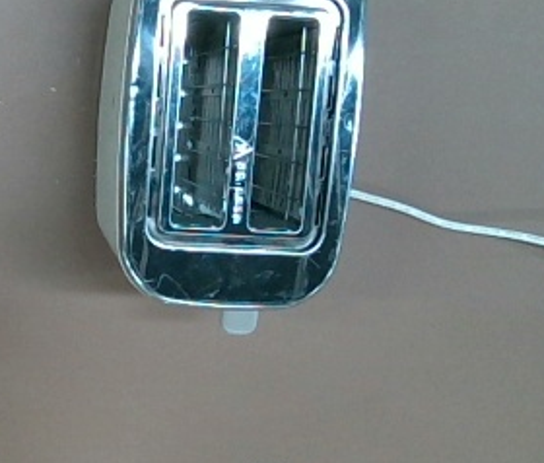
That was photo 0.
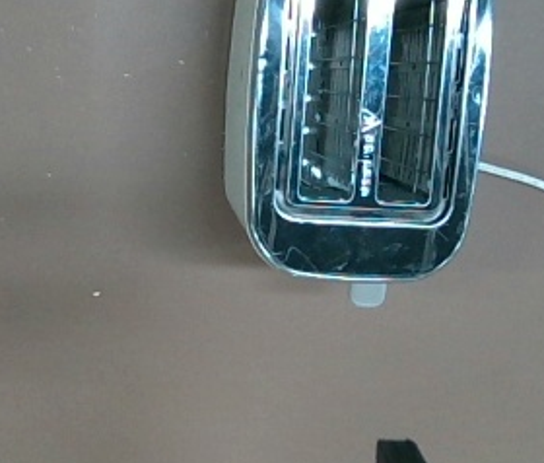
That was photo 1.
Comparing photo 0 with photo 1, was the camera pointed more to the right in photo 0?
Yes
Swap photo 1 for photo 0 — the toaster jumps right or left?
Left
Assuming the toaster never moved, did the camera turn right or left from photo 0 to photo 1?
Left
